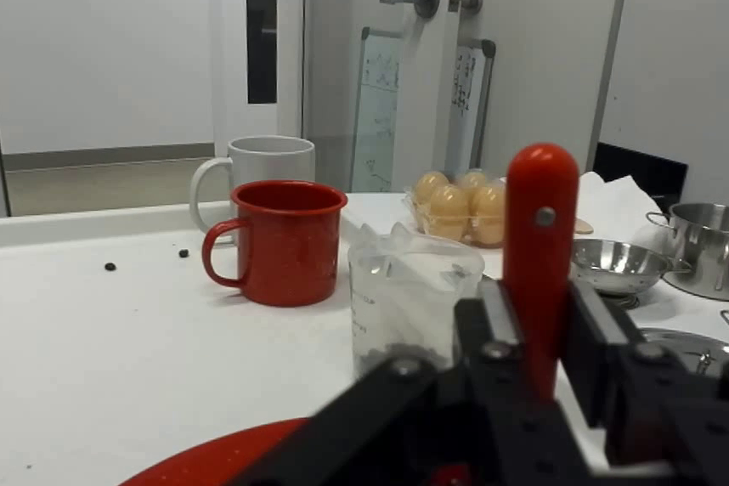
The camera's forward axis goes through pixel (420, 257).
What would the coordinates of the red mug be in the camera's reference frame (x right, y down, z forward), in centimeters?
(-9.3, -2.5, 44.9)
Give the position of the red handle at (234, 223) in the camera frame (x right, y down, z forward), in centimeters.
(-13.5, -2.3, 46.2)
